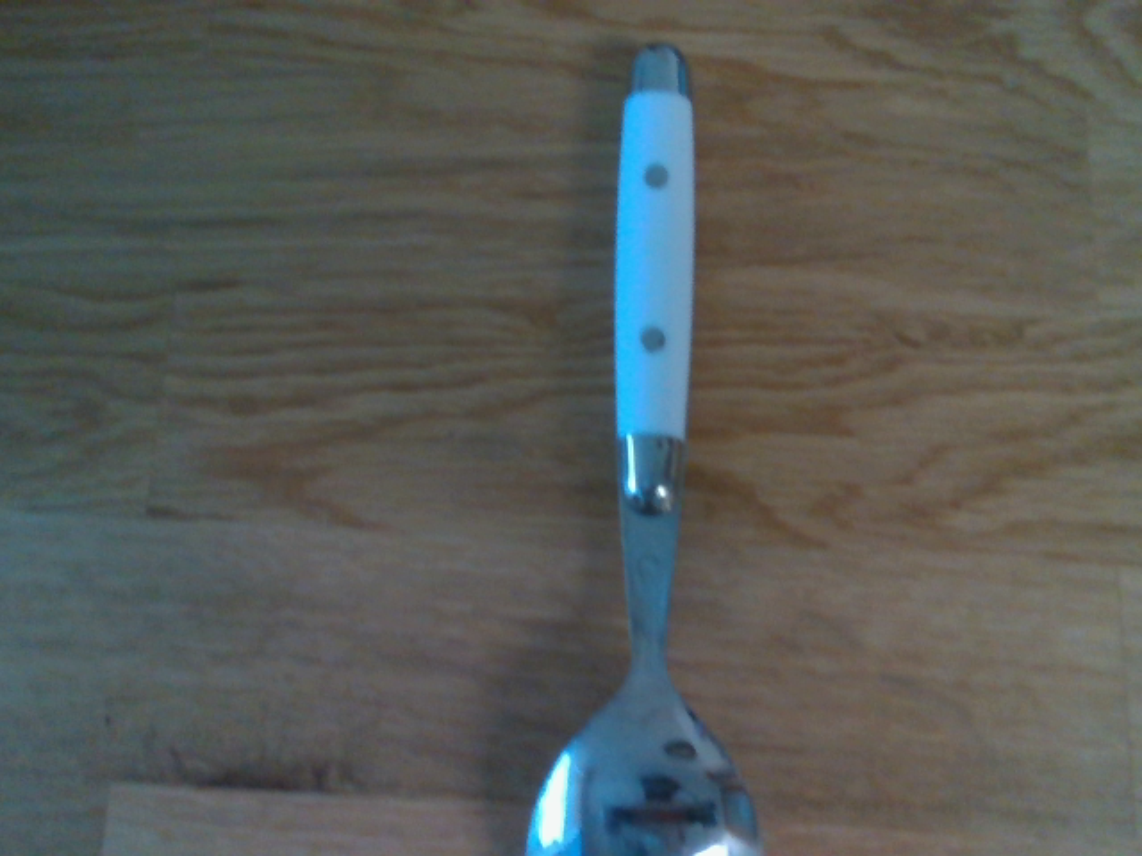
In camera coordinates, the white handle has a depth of 22.0 cm.
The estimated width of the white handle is 1.5 cm.
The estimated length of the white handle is 7.3 cm.
